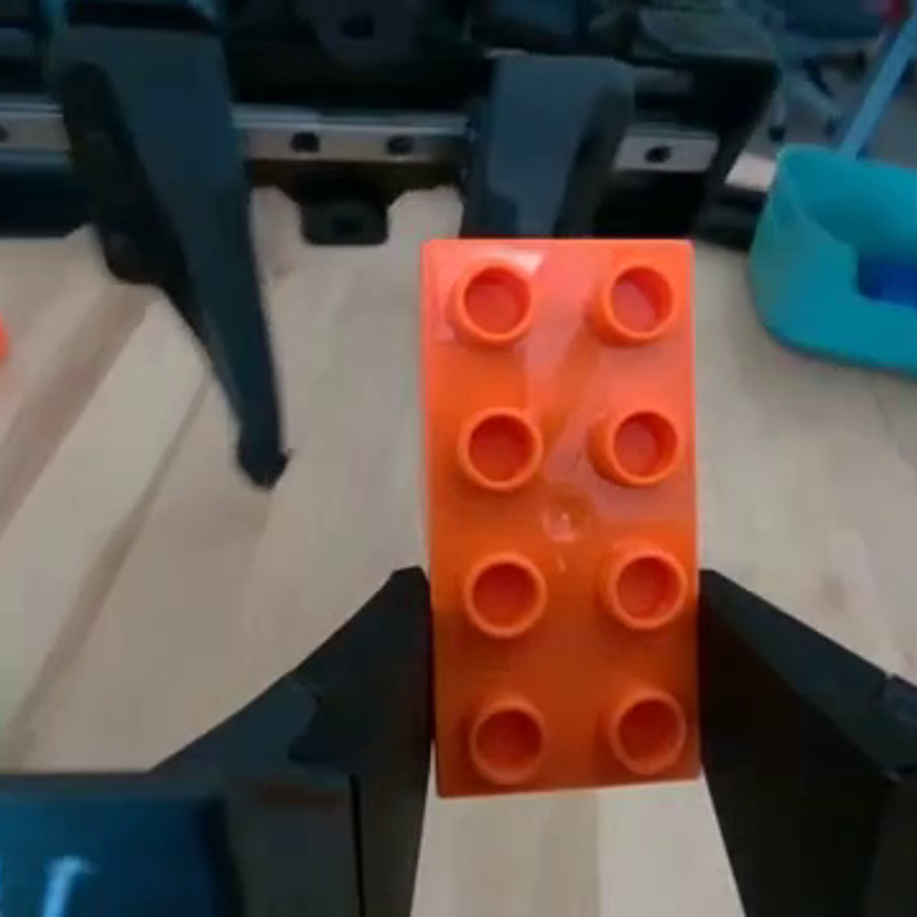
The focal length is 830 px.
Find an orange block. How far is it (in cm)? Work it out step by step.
Pixel: (561, 686)
Opposite edges: (556, 241), (564, 789)
Span in the image = √((564 − 556)² + (789 − 241)²) = 548 px
True span ≈ 6.3 cm
Depth = focal length × true span / span in the image = 830 × 6.3 / 548 = 9.5 cm
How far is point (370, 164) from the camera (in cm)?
16.8
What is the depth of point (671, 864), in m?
0.266
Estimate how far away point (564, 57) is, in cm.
14.9
